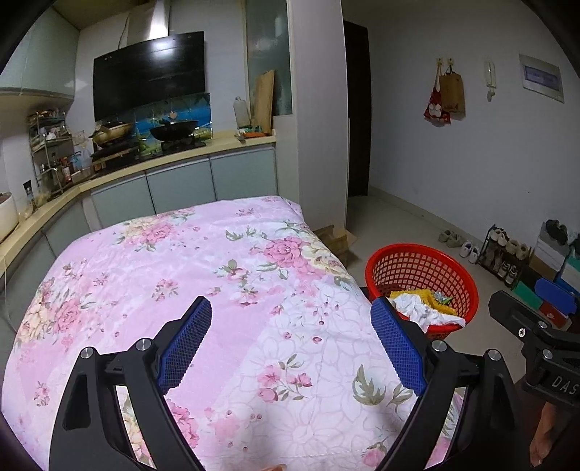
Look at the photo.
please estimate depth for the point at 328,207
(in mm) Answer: Depth: 1238 mm.
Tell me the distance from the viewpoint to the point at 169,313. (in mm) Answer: I'd say 250 mm.
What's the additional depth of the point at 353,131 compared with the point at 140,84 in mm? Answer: The point at 353,131 is farther by 1075 mm.
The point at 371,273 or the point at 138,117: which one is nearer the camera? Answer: The point at 371,273 is in front.
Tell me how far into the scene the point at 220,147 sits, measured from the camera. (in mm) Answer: 1079 mm, roughly.
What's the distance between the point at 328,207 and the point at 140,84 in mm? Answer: About 1517 mm.
